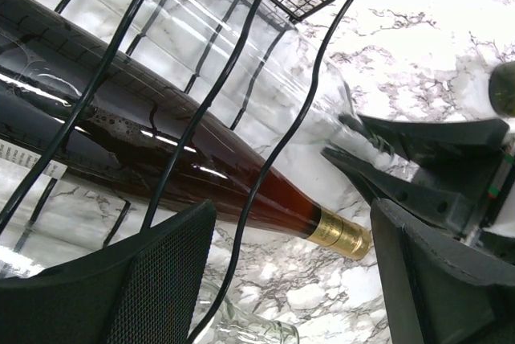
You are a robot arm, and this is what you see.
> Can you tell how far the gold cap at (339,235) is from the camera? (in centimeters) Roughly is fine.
27 cm
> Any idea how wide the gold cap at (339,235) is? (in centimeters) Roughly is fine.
3 cm
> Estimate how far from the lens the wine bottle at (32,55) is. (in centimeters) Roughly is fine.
14 cm
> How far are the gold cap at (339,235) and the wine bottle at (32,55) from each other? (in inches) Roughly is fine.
8 in
